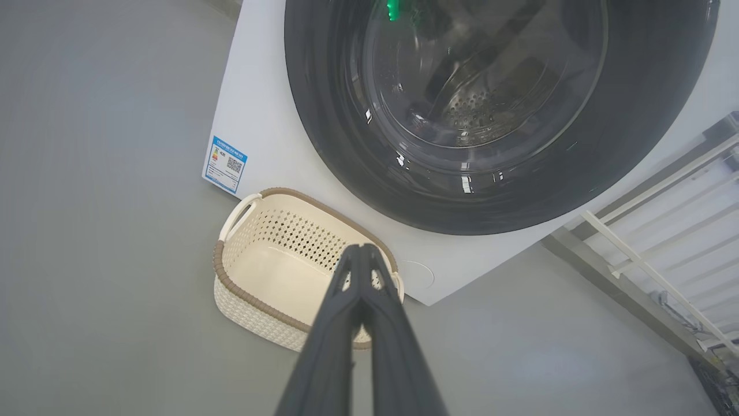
Q1. How far back from the lens is the spot at pixel (321, 28)?
A1. 32.7 cm

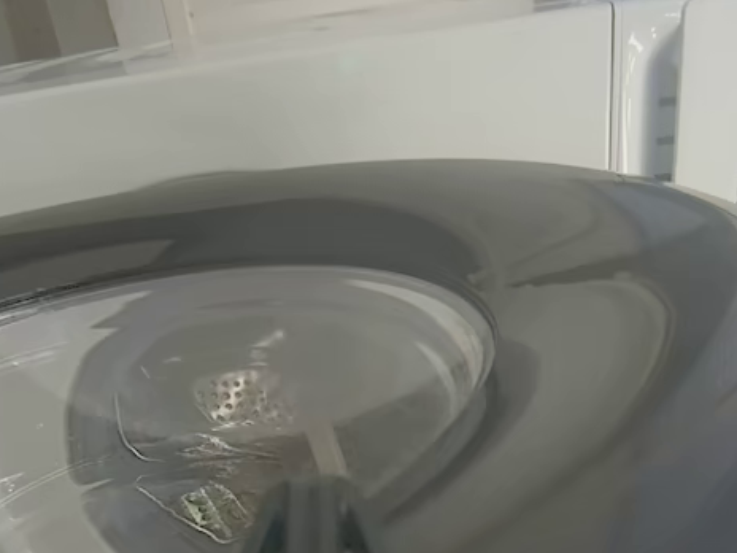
Q2. How far back from the lens is the spot at pixel (51, 170)?
A2. 45.5 cm

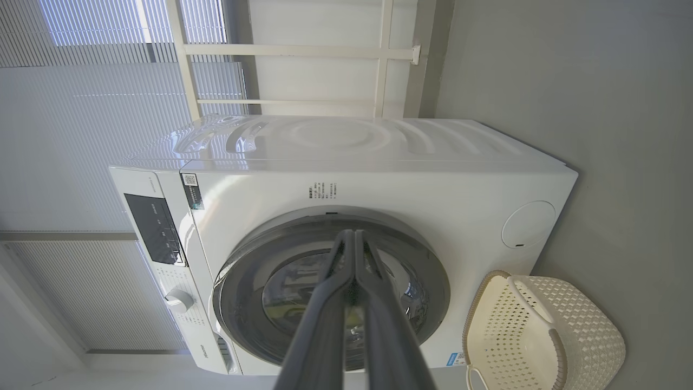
Q3. How far back from the lens is the spot at pixel (332, 222)?
A3. 40.3 cm

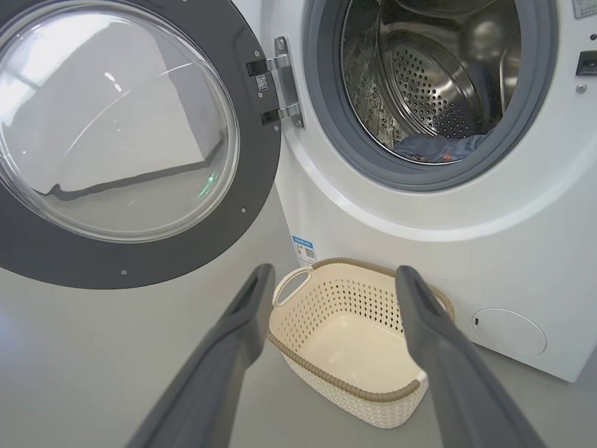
Q4. How far back from the lens is the spot at pixel (38, 127)?
A4. 34.0 cm

